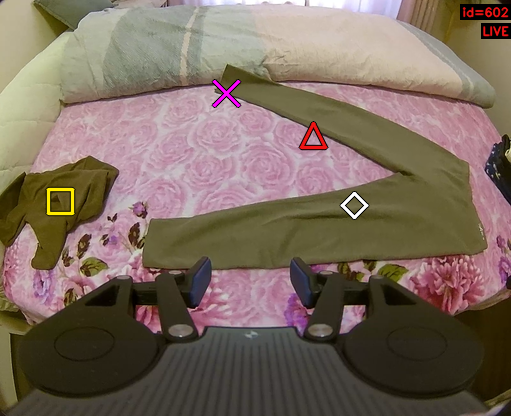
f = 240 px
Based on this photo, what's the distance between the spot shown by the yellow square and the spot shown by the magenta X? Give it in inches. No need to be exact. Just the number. 22
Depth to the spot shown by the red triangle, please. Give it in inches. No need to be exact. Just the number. 23
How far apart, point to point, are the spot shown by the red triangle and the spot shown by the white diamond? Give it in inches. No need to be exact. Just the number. 9
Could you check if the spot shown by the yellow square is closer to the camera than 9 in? no
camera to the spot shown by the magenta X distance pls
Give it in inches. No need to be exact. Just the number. 26
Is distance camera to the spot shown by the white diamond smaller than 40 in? yes
